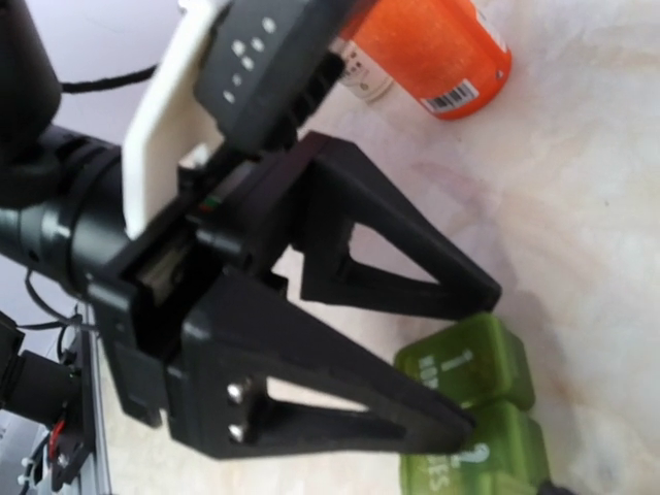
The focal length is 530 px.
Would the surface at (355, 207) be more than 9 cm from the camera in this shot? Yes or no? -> Yes.
